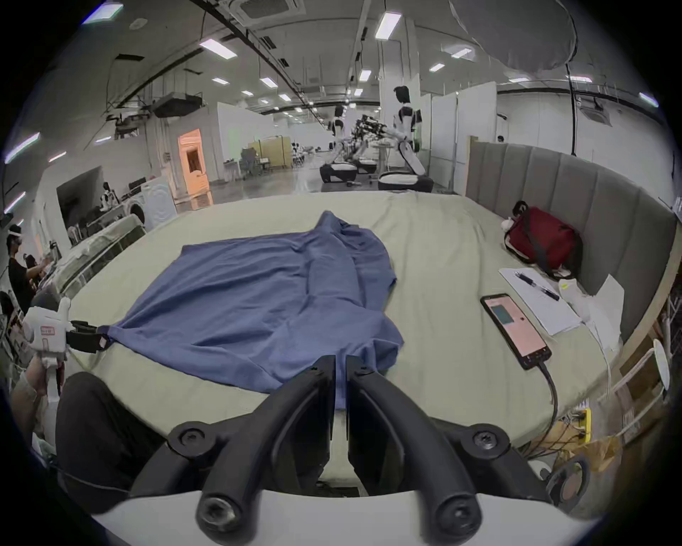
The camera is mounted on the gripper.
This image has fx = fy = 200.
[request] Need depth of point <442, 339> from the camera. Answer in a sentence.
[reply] It's about 10.5 inches away.
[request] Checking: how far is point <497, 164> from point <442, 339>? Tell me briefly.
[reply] Close to 35.9 inches.
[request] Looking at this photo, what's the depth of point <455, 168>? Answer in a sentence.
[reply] The depth is 103.4 inches.
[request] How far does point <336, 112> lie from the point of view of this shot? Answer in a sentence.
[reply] It's 118.0 inches away.
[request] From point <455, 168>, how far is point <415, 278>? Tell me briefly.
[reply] Somewhere around 129.2 inches.
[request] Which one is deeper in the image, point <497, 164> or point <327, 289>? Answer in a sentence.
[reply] The more distant is point <497, 164>.
